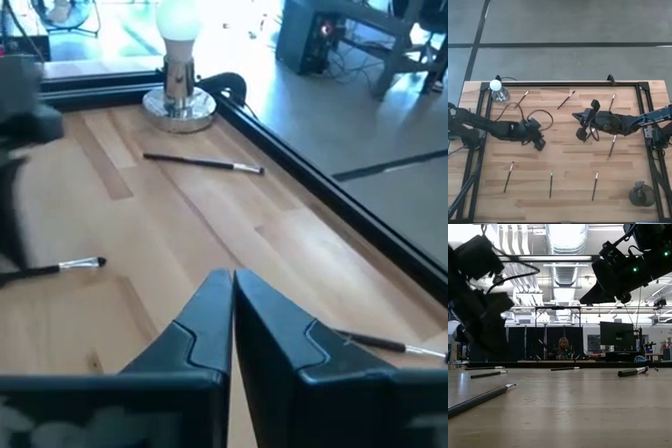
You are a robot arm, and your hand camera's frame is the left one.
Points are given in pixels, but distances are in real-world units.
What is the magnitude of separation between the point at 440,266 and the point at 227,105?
13.44 inches

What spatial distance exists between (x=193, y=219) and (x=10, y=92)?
20.8 centimetres

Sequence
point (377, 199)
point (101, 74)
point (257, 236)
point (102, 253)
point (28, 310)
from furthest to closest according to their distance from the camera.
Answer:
1. point (377, 199)
2. point (101, 74)
3. point (257, 236)
4. point (102, 253)
5. point (28, 310)

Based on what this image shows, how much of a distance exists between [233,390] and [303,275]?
12.7cm

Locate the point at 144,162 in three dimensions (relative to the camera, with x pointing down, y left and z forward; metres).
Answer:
(-0.069, 0.089, 0.453)

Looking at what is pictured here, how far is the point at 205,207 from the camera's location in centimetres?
40.7

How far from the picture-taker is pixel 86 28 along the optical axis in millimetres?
3303

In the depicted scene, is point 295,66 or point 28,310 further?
point 295,66

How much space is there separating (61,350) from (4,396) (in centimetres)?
25.8

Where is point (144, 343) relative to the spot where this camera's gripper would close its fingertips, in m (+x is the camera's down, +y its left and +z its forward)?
(0.065, 0.059, 0.169)

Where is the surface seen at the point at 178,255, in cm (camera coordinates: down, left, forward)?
(2.7, 4.0, 35.0)

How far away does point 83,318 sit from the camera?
0.28 metres

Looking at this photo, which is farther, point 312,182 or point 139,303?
point 312,182

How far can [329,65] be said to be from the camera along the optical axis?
3.34 metres

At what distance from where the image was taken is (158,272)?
331 mm

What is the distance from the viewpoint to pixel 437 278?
357 millimetres

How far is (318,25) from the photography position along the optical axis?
3.08m

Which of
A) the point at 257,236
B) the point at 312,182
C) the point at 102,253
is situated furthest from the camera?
the point at 312,182

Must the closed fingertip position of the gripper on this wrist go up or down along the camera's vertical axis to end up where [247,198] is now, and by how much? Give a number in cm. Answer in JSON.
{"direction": "up", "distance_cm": 4.5}

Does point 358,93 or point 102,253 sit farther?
point 358,93

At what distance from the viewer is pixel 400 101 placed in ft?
10.34

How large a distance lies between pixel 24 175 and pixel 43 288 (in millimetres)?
155

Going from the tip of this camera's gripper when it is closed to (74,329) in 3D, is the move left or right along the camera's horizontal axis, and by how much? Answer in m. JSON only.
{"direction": "left", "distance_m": 0.109}

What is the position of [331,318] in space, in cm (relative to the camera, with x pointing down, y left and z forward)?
(7.3, -8.4, 32.3)

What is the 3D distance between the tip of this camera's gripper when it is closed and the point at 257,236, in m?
0.28

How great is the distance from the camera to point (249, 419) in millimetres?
250

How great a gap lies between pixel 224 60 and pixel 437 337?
10.810 ft
